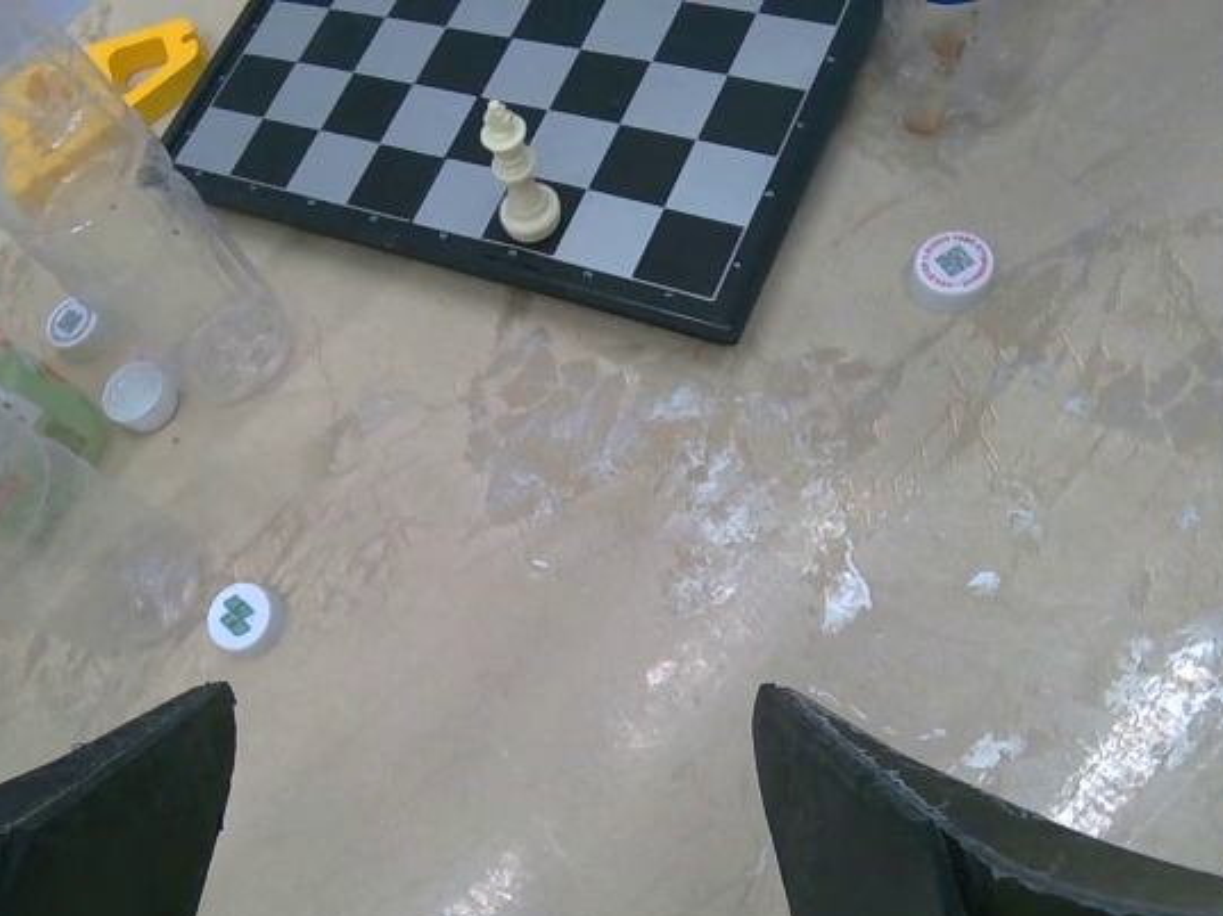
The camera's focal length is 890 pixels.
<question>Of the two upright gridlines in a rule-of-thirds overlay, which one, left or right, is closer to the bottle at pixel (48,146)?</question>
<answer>Left</answer>
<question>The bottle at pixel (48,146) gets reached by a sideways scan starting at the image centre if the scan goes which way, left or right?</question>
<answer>Left</answer>
